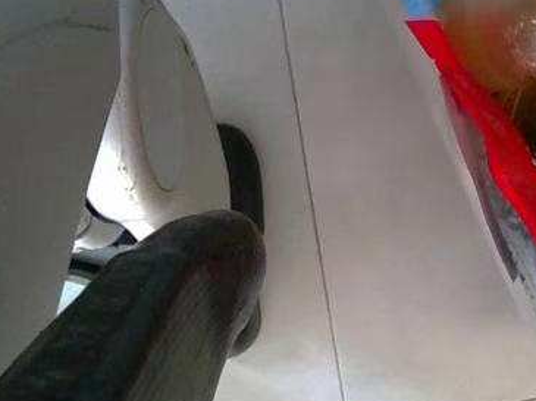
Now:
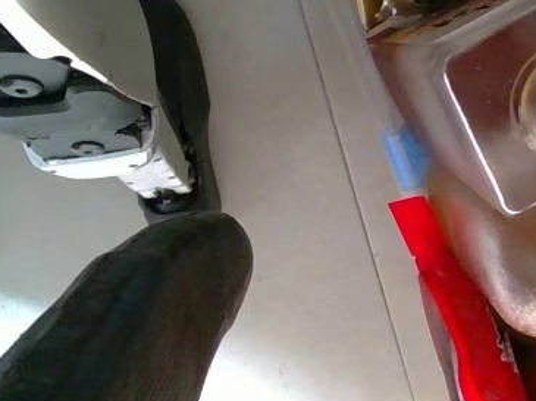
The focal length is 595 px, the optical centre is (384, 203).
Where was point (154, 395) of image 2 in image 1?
on the gripper
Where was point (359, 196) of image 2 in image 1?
[303, 148]
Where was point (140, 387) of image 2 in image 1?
on the gripper
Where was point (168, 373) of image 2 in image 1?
on the gripper
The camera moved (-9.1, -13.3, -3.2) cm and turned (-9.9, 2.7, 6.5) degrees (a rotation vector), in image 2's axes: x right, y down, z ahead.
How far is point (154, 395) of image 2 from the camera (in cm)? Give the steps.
Match in image 1: it moves with the camera, so can't triangulate
Depth: about 6.7 cm
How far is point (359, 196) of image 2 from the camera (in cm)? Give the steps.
Match in image 1: (303, 148)
Lens distortion: small
Corrected for the turn = (303, 148) rotated by (9.9, -2.7, -6.5) degrees = (259, 53)
Parallax in y = 53 - 196 = -143 px
Pixels from centre = 53 - 203 = -150 px
Depth = (focal length * move down - pixels from centre * move ahead) / parallax = (595 * (-13.3) - (-150) * (-3.2)) / (-143) = (-7913.5 - 480) / (-143) = -8393.5 / (-143) = 58.7 cm
